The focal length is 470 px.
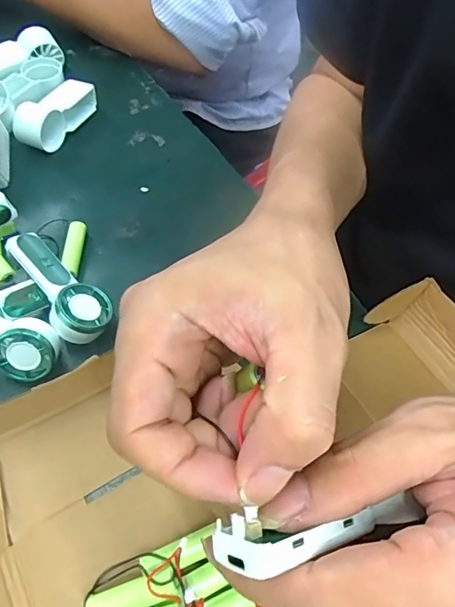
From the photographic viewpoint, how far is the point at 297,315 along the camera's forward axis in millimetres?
164

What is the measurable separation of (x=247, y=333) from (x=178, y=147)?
33.1cm

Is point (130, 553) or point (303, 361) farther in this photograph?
point (130, 553)

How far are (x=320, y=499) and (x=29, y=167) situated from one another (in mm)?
384

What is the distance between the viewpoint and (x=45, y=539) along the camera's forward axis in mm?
280

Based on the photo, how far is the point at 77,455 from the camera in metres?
0.30

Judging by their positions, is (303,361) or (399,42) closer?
(303,361)

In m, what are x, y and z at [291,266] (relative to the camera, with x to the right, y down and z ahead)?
(0.023, -0.014, 0.175)

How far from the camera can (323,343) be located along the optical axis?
15.8 cm

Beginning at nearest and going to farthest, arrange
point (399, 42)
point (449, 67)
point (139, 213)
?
point (449, 67) → point (399, 42) → point (139, 213)

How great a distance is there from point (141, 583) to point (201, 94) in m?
0.65

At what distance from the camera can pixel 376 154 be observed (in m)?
0.32

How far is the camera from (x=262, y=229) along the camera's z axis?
18.9 cm

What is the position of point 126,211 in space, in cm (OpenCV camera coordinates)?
(-8.8, -8.0, 40.7)

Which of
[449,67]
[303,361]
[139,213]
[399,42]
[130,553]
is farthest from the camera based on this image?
[139,213]

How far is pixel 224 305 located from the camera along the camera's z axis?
16.8cm

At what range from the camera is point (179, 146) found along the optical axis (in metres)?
0.45

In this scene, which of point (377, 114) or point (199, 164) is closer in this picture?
point (377, 114)

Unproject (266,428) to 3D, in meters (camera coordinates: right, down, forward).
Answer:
(0.012, 0.038, 0.150)

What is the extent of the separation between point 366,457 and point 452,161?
187 millimetres

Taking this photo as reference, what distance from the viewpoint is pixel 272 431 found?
148 mm

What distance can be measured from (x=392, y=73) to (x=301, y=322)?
19.2 centimetres

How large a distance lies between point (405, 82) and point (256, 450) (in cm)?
22.2
